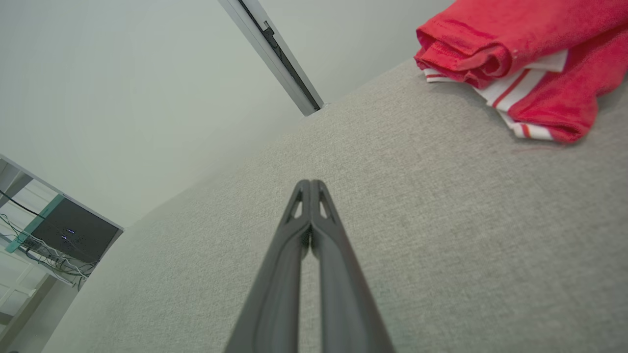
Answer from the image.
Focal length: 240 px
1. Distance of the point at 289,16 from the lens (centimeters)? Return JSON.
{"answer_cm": 57.2}
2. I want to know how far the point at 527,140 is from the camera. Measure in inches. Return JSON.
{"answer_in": 6.1}
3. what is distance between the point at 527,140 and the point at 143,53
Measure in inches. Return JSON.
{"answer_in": 31.3}
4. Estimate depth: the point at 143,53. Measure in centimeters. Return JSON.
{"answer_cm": 61.3}
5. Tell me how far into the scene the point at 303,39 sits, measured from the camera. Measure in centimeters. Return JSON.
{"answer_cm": 60.2}
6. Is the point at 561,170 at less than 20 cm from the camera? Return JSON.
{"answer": true}
